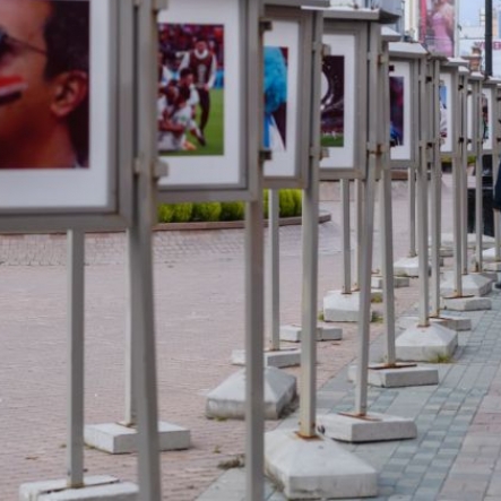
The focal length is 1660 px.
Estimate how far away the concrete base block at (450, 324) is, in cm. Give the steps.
Opposite edges: (429, 321), (471, 323)
True size ≈ 34.9 cm
Size in the image = √((471 − 429)² + (323 − 321)²) = 42 px
Distance from the camera = focal length × true size ÷ size in the image = 1660 × 34.9 ÷ 42 = 1379.4 cm
